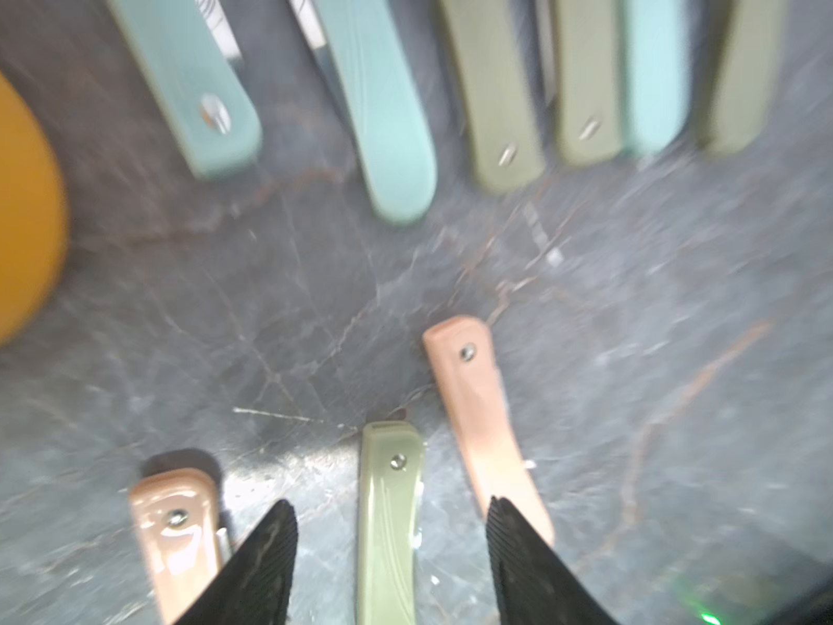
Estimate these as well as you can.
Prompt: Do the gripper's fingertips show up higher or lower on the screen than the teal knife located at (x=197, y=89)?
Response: lower

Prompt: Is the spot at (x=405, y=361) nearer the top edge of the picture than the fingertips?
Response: yes

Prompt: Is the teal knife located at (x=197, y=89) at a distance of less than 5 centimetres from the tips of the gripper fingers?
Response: no

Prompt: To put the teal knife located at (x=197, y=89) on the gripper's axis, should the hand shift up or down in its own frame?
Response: up

